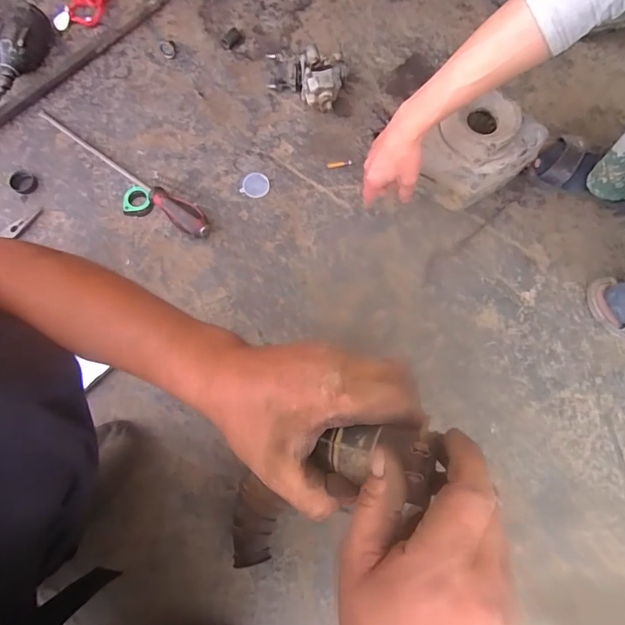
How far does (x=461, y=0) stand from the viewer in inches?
33.20

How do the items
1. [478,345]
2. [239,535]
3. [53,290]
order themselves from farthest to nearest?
1. [478,345]
2. [239,535]
3. [53,290]

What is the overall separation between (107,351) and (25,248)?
119 millimetres

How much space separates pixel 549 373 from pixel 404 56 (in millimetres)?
642

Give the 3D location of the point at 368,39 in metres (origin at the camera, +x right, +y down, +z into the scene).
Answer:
(0.107, -0.521, 0.803)

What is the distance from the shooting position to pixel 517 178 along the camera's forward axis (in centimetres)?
74.4

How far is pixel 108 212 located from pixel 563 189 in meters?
0.789

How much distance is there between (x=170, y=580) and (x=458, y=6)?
3.708 feet

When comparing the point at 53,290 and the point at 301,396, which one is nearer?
the point at 301,396

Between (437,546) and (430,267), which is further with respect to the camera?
(430,267)

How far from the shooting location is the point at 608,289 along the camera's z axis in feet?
2.267

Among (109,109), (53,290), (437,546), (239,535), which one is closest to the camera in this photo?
(437,546)

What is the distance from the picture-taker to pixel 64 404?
0.965 feet

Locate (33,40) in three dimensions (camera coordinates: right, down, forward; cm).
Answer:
(-50.3, -49.1, 75.2)

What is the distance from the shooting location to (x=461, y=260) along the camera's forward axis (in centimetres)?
72.3

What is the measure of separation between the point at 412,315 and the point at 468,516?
522 mm

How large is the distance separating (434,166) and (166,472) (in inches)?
24.52

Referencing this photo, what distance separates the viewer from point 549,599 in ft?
2.008

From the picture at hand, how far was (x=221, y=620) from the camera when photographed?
0.591 meters

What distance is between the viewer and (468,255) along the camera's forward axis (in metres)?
0.725

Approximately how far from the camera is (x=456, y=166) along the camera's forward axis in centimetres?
64.2

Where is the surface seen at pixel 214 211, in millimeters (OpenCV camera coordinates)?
(-170, -176, 727)
